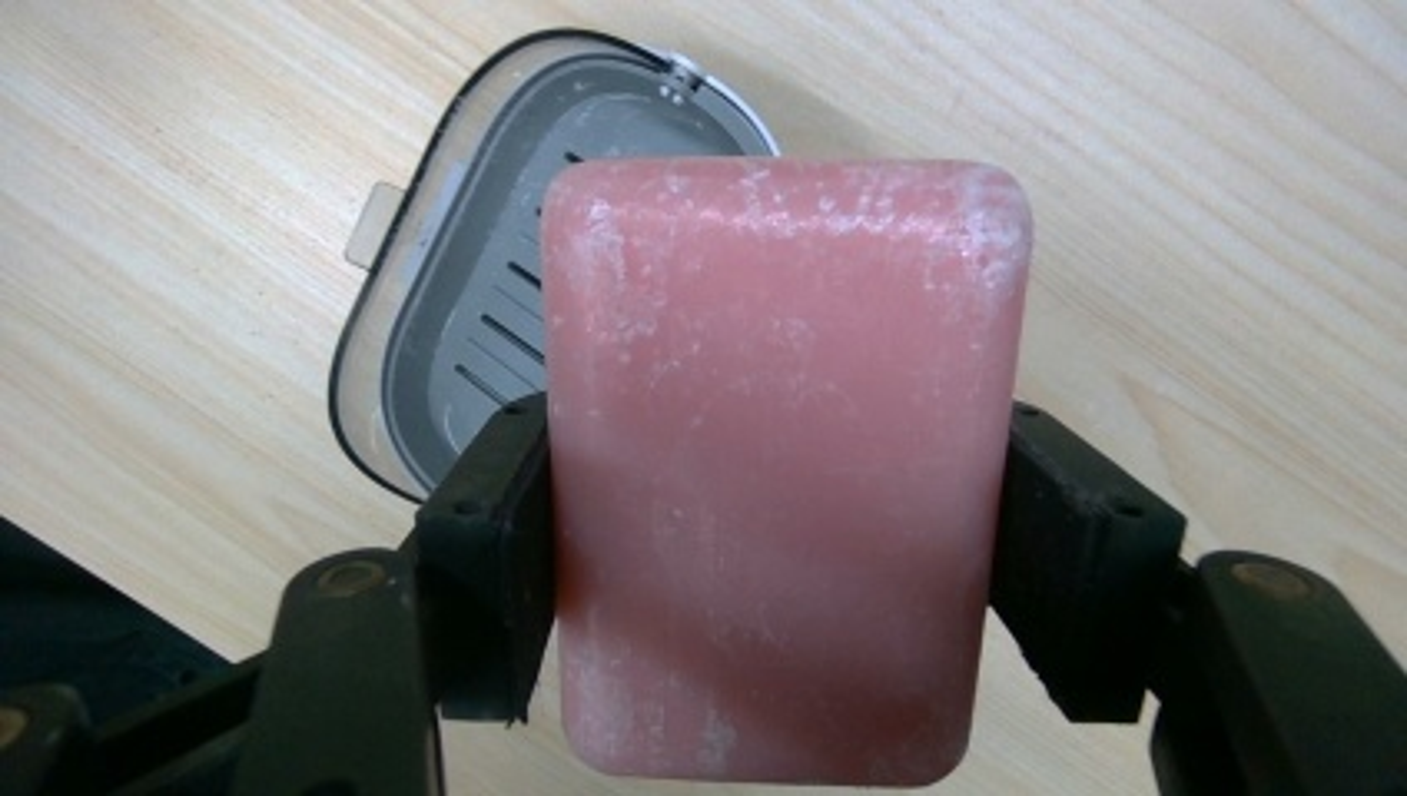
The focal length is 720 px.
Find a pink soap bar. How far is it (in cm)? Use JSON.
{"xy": [784, 293], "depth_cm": 7.3}
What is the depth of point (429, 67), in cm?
21.3
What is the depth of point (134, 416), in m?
0.242
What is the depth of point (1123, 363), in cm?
21.3
